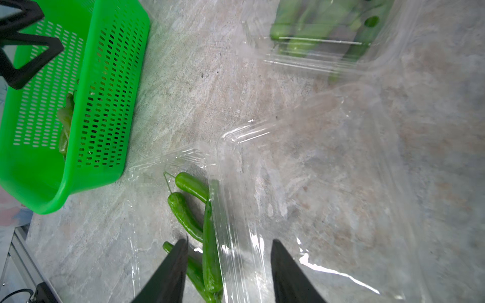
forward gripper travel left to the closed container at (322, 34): 5 inches
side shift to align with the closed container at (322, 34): 3 inches right
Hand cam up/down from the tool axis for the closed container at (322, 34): Up
